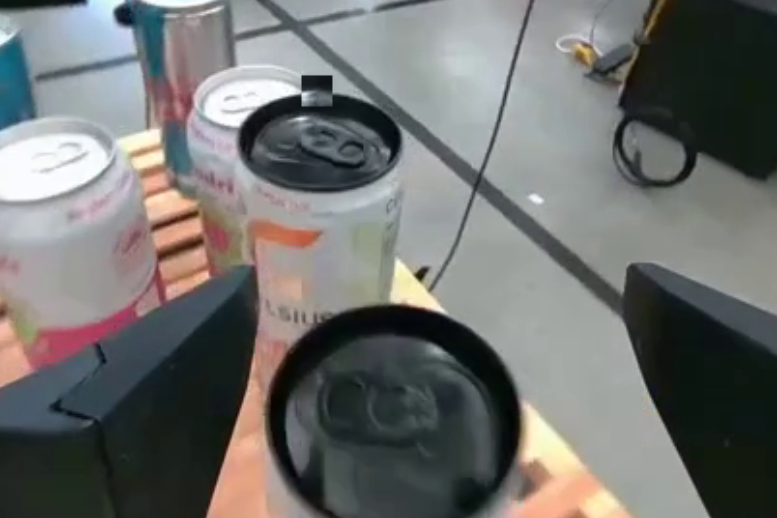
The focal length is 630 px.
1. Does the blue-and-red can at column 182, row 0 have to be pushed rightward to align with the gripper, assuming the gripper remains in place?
yes
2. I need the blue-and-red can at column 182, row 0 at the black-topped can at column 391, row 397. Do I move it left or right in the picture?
right
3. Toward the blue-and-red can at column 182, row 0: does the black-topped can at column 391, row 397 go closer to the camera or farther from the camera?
farther
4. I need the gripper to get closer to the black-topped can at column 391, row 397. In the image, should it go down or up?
down
